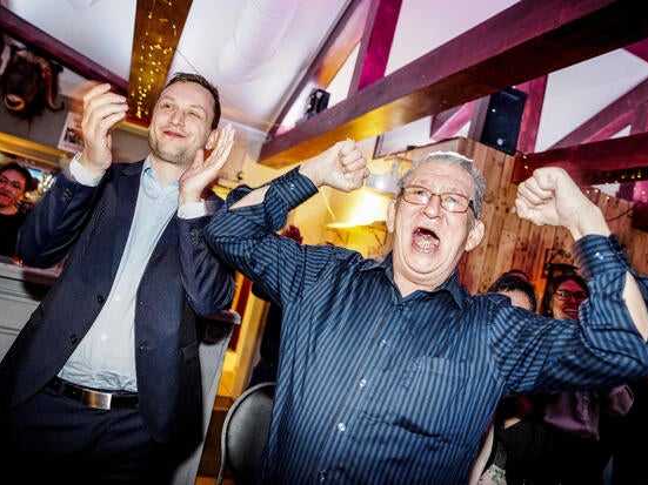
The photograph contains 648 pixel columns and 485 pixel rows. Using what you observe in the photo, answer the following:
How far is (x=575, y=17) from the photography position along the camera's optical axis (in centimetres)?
223

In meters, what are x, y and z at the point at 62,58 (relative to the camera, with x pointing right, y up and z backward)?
(-3.60, 2.54, -6.02)

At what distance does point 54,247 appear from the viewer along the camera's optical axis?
162 centimetres

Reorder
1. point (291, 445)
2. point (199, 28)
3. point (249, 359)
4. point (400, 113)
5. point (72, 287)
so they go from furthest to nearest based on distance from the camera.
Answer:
point (249, 359) → point (199, 28) → point (400, 113) → point (72, 287) → point (291, 445)

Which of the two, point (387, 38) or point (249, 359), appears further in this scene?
point (249, 359)

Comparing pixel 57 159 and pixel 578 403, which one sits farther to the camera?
pixel 57 159

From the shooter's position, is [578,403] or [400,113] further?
[400,113]

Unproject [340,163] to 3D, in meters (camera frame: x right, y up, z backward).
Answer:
(0.06, 0.28, -1.58)

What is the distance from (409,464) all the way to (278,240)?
838 mm

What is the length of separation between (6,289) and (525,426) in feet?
9.34

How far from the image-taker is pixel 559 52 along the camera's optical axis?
8.45 ft

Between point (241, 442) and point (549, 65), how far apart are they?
9.09 feet

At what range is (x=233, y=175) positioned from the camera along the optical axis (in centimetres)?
762

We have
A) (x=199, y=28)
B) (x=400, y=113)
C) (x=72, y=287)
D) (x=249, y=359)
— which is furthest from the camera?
(x=249, y=359)

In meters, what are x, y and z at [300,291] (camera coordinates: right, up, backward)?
(-0.08, -0.17, -1.55)

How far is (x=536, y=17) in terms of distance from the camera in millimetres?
2475

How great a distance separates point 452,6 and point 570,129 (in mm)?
3187

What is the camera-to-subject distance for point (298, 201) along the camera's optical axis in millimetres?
1584

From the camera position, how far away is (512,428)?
231cm

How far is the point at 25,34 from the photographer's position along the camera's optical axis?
18.4 ft

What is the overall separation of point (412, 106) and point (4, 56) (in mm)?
6710

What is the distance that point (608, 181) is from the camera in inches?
187

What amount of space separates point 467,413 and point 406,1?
5527 mm
